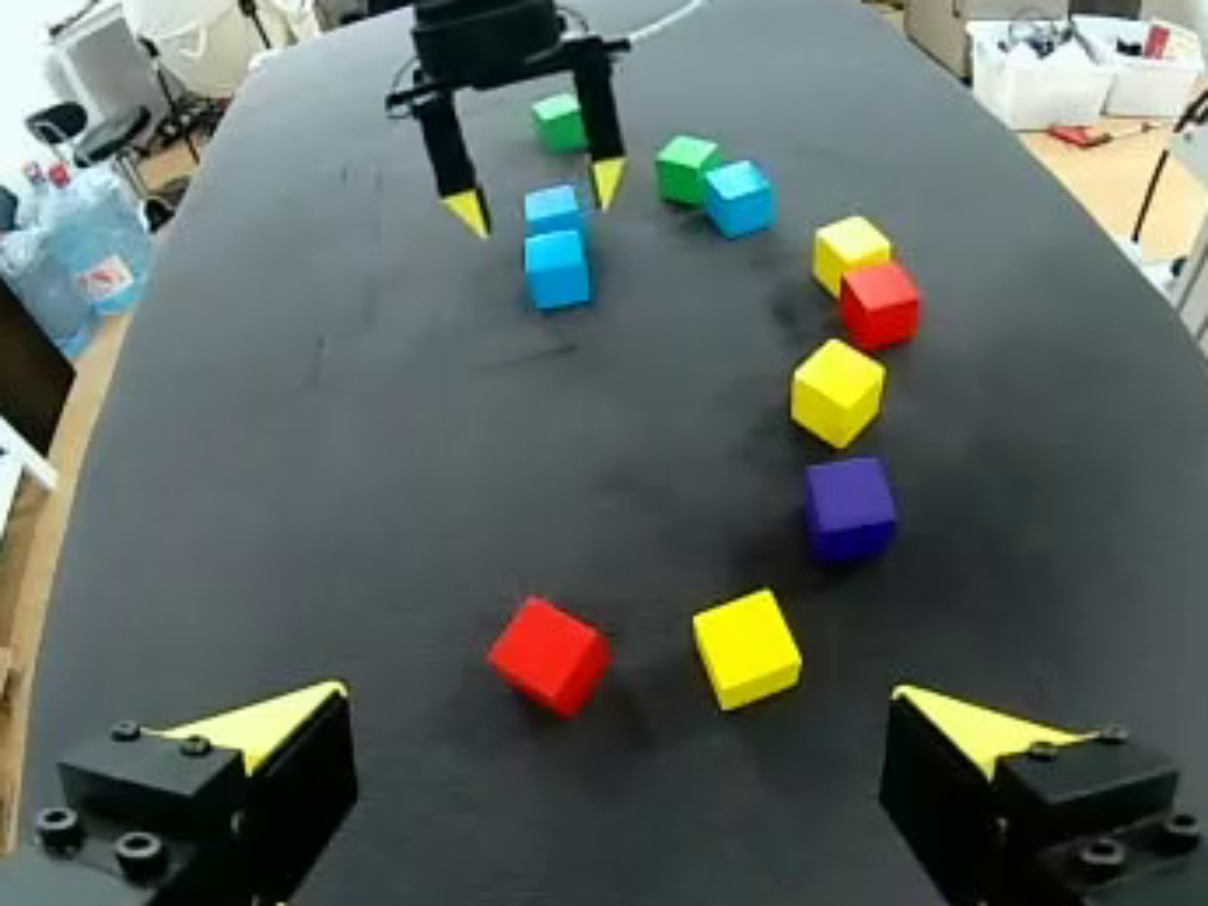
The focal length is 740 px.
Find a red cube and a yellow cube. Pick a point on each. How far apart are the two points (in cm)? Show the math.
Red cube: pixel (547, 655), depth ≈ 25.4 cm
Yellow cube: pixel (747, 648), depth ≈ 24.6 cm
Gap across the image ≈ 7.0 cm
Depth gap = 25.4 - 24.6 = 0.8 cm
Total distance = √(gap across the image² + depth gap²) = √(7.0² + 0.8²) = 7.0 cm
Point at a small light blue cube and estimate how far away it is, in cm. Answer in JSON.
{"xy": [554, 253], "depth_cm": 39.1}
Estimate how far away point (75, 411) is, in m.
1.611
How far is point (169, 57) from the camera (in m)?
1.705
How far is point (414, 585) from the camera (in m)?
0.312
